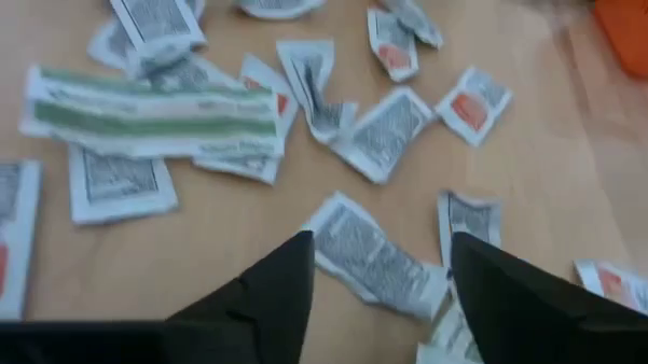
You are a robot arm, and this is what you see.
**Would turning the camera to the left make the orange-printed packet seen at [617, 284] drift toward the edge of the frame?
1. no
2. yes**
2

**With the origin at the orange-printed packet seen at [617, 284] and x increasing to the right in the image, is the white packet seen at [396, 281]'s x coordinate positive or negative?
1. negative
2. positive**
1

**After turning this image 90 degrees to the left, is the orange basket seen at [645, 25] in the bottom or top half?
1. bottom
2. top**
2

